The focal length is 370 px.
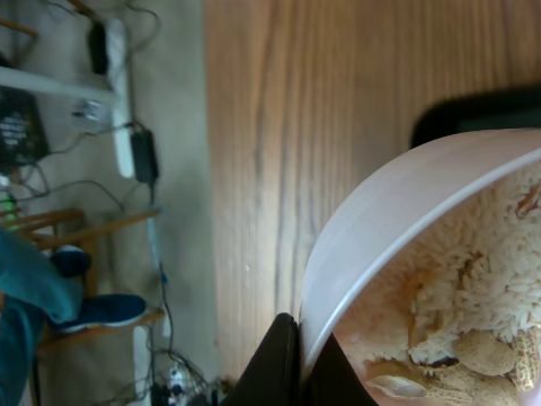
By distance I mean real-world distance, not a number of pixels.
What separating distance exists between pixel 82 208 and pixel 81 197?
49mm

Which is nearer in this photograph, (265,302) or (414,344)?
(414,344)

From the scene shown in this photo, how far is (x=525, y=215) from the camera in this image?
3.84 inches

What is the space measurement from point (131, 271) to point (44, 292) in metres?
0.60

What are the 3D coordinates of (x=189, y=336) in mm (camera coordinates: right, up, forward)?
(-328, -550, 1533)

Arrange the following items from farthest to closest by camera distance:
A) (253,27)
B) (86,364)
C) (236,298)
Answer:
1. (86,364)
2. (236,298)
3. (253,27)

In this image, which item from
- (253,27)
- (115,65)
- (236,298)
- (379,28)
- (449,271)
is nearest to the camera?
(449,271)

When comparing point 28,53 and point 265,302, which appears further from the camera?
point 28,53

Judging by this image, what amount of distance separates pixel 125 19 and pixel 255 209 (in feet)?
5.24

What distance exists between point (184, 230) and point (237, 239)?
1.21m

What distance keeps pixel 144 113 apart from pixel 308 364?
5.405 feet

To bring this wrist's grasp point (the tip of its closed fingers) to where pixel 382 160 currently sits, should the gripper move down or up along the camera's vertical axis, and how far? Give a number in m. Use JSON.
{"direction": "up", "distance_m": 0.066}

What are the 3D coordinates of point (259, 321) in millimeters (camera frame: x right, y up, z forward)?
(-9, -111, 342)

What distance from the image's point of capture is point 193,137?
57.32 inches

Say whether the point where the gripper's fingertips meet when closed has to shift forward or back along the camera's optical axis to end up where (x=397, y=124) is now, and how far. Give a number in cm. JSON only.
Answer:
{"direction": "forward", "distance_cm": 17.1}

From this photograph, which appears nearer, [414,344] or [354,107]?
[414,344]

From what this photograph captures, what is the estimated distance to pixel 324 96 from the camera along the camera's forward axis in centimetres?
29.3

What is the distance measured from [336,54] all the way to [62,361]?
224.3 cm

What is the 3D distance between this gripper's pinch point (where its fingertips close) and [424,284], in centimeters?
4.5

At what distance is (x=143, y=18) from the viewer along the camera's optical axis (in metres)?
1.55

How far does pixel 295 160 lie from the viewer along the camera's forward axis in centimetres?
31.0

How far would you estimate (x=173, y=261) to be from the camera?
155.1 centimetres

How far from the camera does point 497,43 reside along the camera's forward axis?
0.23m

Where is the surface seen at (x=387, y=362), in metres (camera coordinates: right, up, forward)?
(0.038, -0.052, 0.116)

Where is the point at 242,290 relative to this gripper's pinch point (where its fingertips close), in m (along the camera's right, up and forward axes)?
(-0.032, -0.048, 0.254)

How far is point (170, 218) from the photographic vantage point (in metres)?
1.54

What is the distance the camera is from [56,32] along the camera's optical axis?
178.9 centimetres
